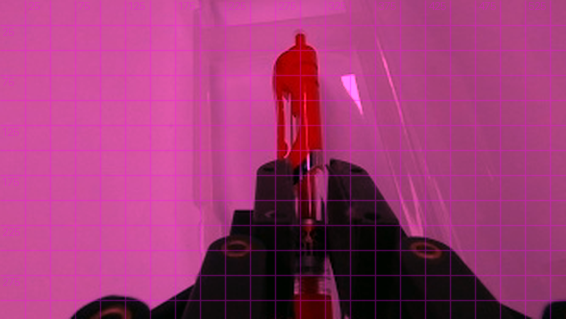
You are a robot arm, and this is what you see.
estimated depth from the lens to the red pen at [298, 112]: 4.5 in
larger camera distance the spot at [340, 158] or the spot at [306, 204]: The spot at [340, 158]
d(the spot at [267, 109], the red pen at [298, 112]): 1.6 in
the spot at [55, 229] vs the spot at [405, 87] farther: The spot at [405, 87]
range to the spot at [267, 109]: 6.0 in
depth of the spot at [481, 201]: 5.2 in
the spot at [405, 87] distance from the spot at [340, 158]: 1.8 in
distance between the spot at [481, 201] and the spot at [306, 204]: 2.9 in
